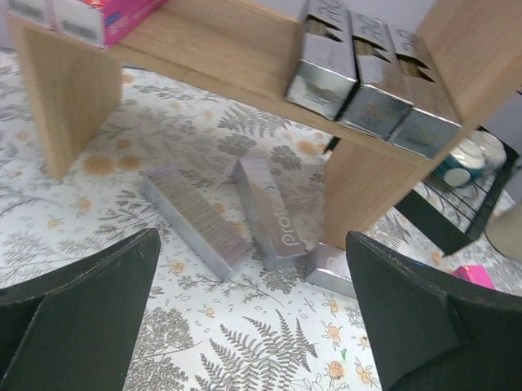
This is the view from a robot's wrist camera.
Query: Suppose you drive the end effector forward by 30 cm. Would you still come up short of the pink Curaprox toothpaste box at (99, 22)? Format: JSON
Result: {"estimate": false}
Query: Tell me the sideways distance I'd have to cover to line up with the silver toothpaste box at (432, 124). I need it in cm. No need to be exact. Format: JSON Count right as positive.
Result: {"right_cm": 15}
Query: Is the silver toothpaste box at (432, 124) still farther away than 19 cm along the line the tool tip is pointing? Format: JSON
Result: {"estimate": false}
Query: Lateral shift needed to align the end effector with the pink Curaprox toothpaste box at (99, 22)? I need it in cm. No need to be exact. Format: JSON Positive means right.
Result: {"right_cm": -11}
